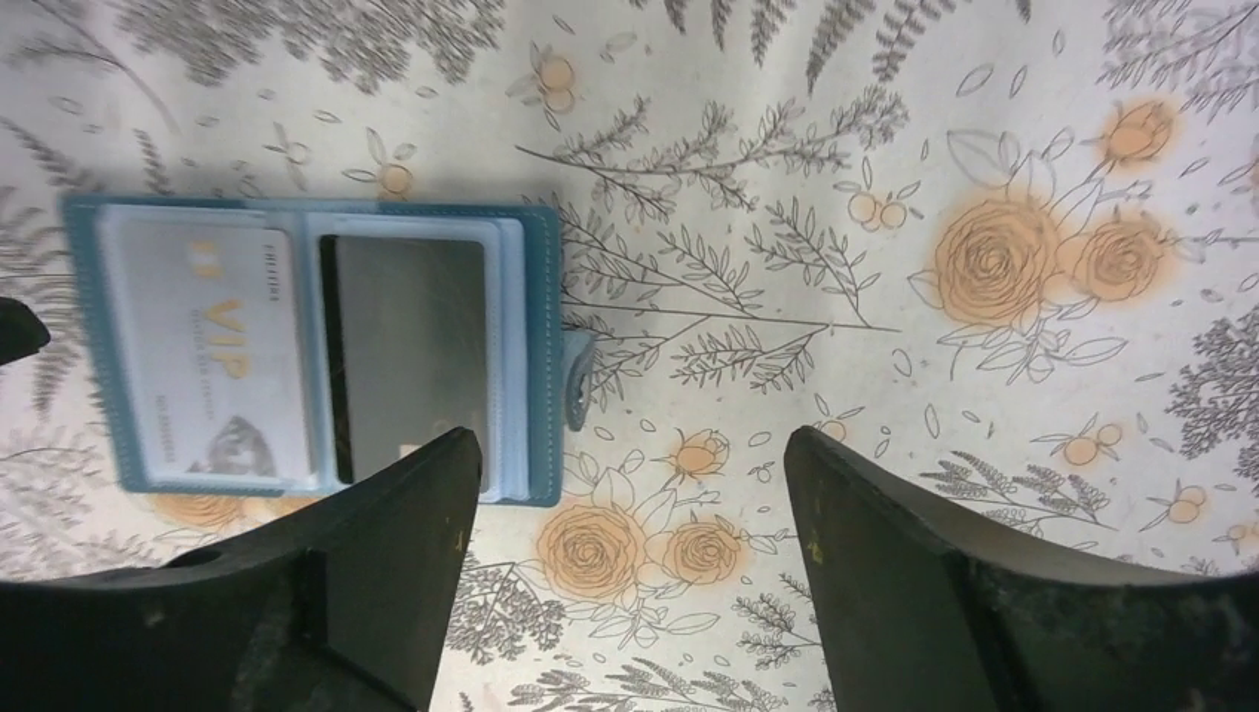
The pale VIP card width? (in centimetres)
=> It's about 6.1 cm across.
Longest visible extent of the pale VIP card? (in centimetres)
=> About 8.5 cm.
